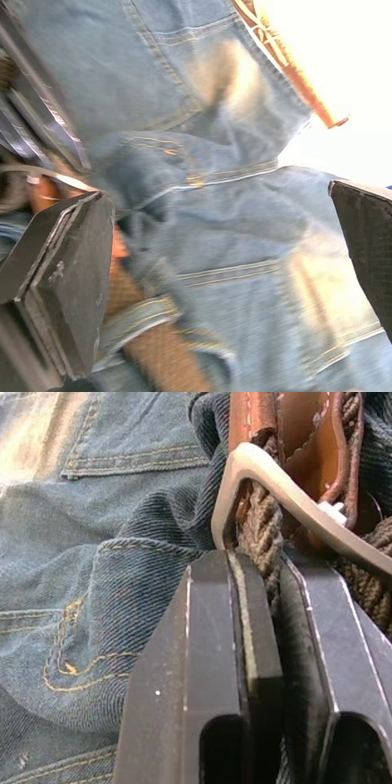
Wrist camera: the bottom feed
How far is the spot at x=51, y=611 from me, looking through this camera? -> About 8.9 inches
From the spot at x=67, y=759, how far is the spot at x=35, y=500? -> About 6.2 inches
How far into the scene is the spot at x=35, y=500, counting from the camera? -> About 11.3 inches
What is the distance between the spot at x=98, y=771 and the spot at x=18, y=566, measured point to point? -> About 5.2 inches
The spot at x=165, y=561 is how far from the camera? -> About 6.4 inches
